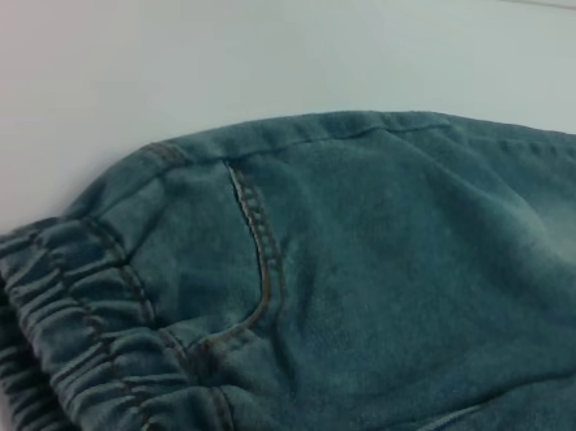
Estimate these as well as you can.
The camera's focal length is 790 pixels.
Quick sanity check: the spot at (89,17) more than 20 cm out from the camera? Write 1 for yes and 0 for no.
1
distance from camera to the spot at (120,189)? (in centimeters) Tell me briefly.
About 28.8 cm.
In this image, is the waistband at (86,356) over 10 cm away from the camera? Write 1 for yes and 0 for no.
1
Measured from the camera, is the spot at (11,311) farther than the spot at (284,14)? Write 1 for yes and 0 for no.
0
